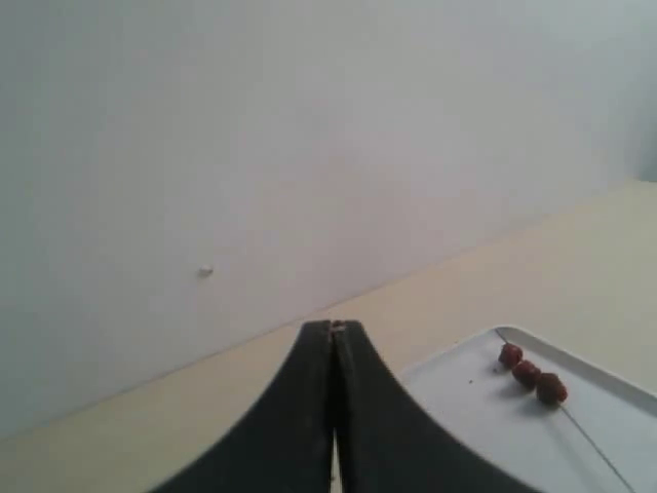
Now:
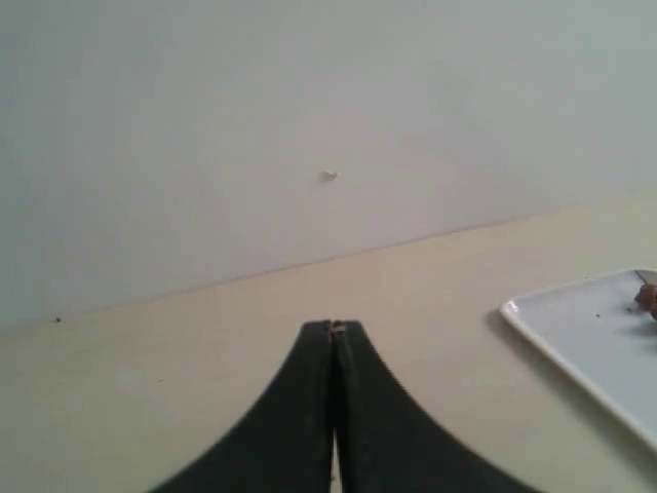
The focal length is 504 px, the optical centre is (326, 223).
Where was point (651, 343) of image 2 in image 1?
[520, 404]
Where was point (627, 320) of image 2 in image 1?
[496, 382]
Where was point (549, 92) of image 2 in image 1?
[402, 167]
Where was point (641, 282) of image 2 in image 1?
[502, 342]
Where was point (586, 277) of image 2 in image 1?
[457, 342]
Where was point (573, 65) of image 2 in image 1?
[418, 140]
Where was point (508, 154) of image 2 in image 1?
[375, 225]
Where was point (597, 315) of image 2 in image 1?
[471, 381]
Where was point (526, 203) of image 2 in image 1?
[398, 266]
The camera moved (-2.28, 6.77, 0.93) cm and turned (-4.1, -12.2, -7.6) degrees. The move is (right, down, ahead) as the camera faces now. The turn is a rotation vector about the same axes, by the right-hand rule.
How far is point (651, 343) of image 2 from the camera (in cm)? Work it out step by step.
In image 1: (520, 404)
Lens distortion: small
With the camera's turn undone = (520, 404) rotated by (4.1, 12.2, 7.6) degrees = (622, 414)
Disparity in y = 414 − 343 = 71 px
Pixels from centre = 414 − 223 = 191 px
Depth = (focal length × move down − pixels from centre × move ahead) ÷ disparity = (504 × 6.77 − 191 × 0.93) ÷ 71 = (3412.08 − 177.63) ÷ 71 = 3234.45 ÷ 71 = 45.6 cm
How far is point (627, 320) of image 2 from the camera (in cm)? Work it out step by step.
In image 1: (496, 382)
Lens distortion: small
With the camera's turn undone = (496, 382) rotated by (4.1, 12.2, 7.6) degrees = (598, 386)
Disparity in y = 386 − 320 = 66 px
Pixels from centre = 386 − 223 = 163 px
Depth = (focal length × move down − pixels from centre × move ahead) ÷ disparity = (504 × 6.77 − 163 × 0.93) ÷ 66 = (3412.08 − 151.59) ÷ 66 = 3260.49 ÷ 66 = 49.4 cm
